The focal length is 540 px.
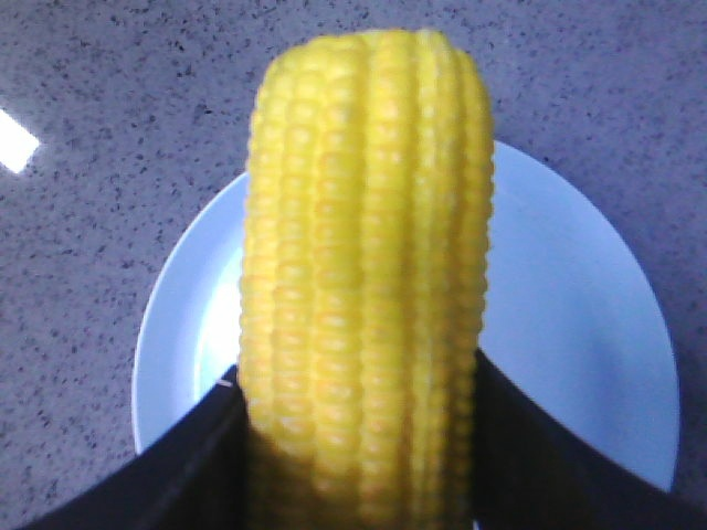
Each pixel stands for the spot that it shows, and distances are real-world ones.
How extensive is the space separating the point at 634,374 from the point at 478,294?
0.124 meters

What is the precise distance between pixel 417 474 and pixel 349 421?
0.013 meters

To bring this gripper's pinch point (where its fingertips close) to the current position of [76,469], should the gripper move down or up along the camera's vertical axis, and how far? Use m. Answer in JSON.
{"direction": "down", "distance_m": 0.055}

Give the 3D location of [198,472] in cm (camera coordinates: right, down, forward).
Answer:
(-2.0, 2.9, 7.3)

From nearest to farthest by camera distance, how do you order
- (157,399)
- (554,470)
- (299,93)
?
(554,470), (299,93), (157,399)

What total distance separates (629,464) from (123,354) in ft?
0.632

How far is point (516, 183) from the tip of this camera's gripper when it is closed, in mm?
114

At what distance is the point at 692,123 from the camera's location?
20.8 centimetres

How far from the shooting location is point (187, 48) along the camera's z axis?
0.243 metres

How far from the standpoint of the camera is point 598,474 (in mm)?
69

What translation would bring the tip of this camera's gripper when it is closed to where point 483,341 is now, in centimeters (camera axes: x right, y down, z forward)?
(4.6, 0.1, 8.5)

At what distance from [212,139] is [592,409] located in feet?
0.597

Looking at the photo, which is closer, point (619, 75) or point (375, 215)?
point (375, 215)

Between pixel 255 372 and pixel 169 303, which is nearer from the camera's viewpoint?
pixel 255 372

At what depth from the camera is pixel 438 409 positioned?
0.087 m

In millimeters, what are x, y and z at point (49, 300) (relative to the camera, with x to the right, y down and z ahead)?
(-128, 21, 233)

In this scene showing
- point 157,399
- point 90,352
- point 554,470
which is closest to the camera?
point 554,470

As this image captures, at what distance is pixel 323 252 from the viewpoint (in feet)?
0.280

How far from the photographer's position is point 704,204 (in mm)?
202

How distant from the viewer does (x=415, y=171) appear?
8.6 cm

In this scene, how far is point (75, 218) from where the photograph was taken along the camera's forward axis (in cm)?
23.7

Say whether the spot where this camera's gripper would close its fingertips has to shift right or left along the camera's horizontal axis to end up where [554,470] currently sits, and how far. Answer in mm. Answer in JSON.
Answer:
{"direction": "right", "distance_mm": 24}

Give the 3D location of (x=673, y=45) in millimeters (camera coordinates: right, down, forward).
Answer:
(126, -81, 214)

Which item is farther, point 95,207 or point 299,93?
point 95,207

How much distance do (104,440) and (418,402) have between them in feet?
0.597

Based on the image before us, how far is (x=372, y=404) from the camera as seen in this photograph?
82mm

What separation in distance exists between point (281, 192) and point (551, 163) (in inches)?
6.05
